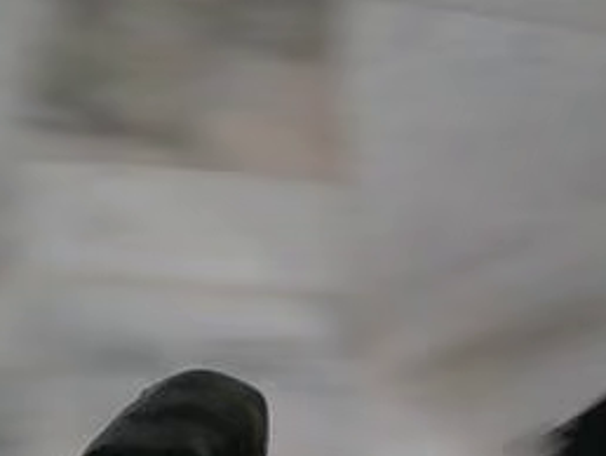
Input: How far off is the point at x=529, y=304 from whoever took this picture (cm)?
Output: About 81.2 cm
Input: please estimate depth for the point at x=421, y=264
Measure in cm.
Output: About 84.5 cm
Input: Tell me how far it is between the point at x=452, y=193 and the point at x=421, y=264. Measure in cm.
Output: About 7.5 cm
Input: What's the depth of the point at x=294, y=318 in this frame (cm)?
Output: About 84.2 cm
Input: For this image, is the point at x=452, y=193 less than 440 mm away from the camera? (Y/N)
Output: N
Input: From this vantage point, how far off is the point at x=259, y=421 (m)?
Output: About 0.097 m
